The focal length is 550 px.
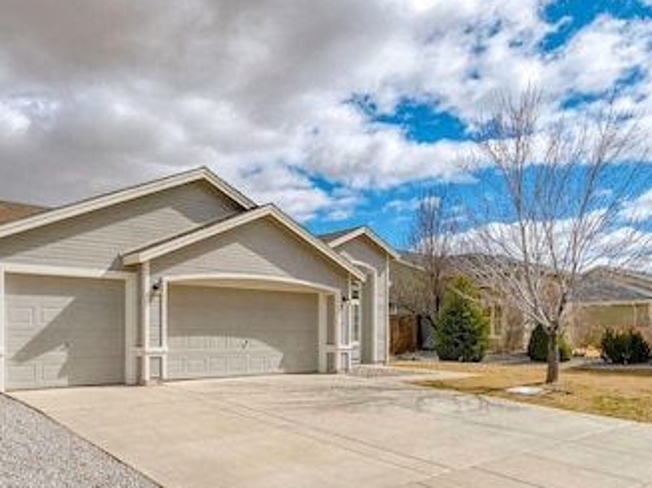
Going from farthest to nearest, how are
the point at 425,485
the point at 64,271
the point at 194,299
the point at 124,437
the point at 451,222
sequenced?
the point at 451,222
the point at 194,299
the point at 64,271
the point at 124,437
the point at 425,485

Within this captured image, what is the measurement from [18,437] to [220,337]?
709 cm

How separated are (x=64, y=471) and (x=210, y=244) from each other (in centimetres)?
828

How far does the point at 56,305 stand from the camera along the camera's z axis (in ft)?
35.7

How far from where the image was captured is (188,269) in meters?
12.5

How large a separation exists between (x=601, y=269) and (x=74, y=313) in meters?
12.0

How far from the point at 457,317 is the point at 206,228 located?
12.8 m

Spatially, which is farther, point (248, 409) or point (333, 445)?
point (248, 409)

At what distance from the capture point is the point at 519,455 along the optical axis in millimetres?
6780

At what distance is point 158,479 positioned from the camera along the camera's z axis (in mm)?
5025

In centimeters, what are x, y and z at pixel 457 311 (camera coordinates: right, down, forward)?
(493, 277, 2232)

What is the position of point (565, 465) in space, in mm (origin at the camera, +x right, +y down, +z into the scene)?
(2654, 2548, 6499)

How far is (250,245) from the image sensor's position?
45.3 ft

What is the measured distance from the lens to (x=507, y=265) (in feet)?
46.0

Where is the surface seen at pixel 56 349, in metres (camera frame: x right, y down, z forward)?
(-5.76, 2.25, 10.71)

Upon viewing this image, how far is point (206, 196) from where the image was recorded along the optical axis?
14.3 m

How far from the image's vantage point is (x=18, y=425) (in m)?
7.01

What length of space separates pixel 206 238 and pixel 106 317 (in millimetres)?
2971

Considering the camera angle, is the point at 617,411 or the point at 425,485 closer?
the point at 425,485

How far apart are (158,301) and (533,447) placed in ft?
26.4

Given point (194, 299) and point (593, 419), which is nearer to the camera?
point (593, 419)

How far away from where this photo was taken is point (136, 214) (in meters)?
12.5

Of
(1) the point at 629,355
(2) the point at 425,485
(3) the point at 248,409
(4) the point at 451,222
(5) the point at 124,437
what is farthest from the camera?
(4) the point at 451,222
